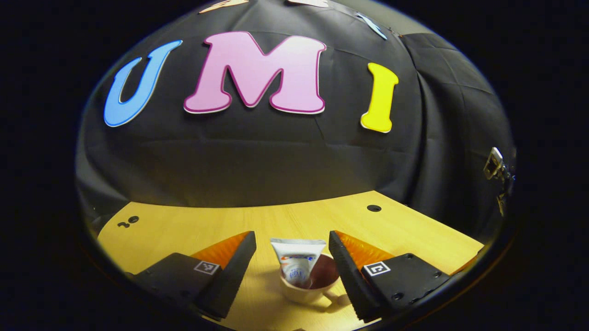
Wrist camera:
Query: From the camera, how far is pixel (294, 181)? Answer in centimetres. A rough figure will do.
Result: 44 centimetres
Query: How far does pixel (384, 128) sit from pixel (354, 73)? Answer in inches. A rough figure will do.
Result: 10 inches
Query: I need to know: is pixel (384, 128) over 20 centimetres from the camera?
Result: yep
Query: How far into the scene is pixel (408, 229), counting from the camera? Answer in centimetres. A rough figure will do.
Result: 29 centimetres
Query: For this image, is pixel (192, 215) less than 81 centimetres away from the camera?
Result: yep
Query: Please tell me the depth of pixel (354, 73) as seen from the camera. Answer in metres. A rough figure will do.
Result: 0.34 metres
